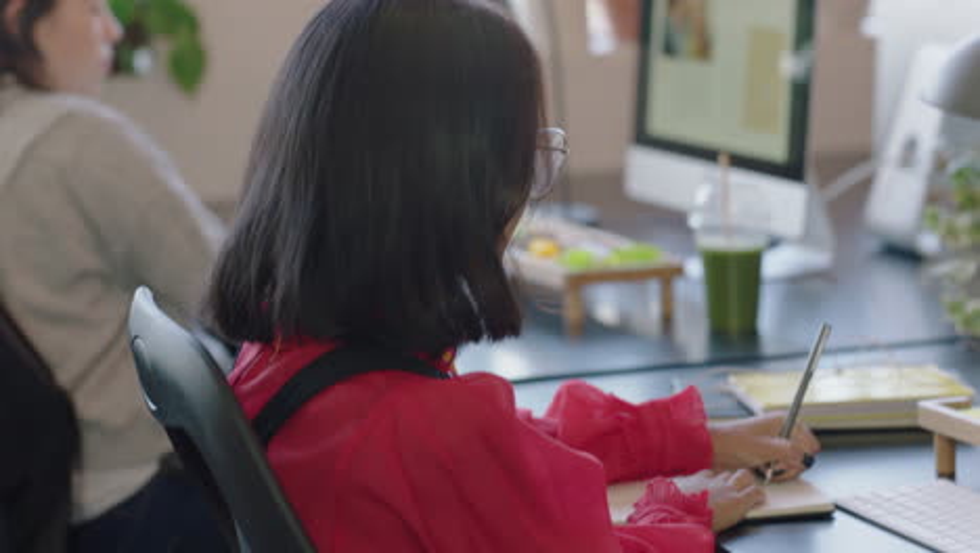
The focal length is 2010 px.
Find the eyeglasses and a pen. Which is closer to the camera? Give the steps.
Eyeglasses: pixel (549, 160), depth ~ 144.3 cm
Pen: pixel (803, 390), depth ~ 159.1 cm
Comparison: 144.3 < 159.1
Closer: eyeglasses
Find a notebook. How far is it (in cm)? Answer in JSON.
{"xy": [853, 394], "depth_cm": 167.5}
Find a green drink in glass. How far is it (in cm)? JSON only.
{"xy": [731, 279], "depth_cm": 199.8}
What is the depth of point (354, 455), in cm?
134.8
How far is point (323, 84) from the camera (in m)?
1.39
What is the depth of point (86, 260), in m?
1.89
